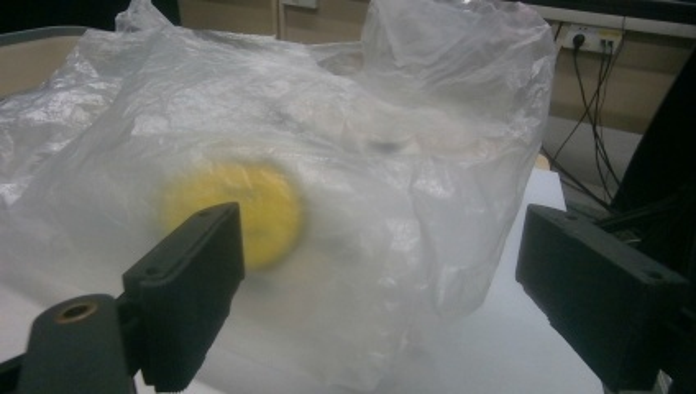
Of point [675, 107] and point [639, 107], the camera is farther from point [639, 107].
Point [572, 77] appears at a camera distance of 54.0 in.
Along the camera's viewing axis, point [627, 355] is 2.6 in out.
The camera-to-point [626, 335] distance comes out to 2.6 in.
